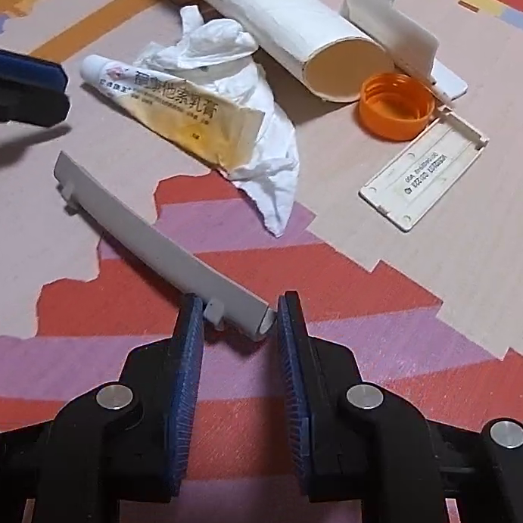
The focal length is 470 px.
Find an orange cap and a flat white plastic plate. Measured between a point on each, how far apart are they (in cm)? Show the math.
Orange cap: at (396, 105), depth ≈ 18.1 cm
Flat white plastic plate: at (427, 175), depth ≈ 16.8 cm
Offset across the image ≈ 3.0 cm
Depth offset = 18.1 - 16.8 = 1.3 cm
Distance = √(offset across the image² + depth offset²) = √(3.0² + 1.3²) = 3.3 cm
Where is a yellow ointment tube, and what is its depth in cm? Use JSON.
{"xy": [166, 103], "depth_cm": 17.9}
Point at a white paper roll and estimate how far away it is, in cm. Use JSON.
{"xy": [279, 19], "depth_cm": 17.3}
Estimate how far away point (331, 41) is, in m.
0.161
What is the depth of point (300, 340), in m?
0.099
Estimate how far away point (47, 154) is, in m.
0.178
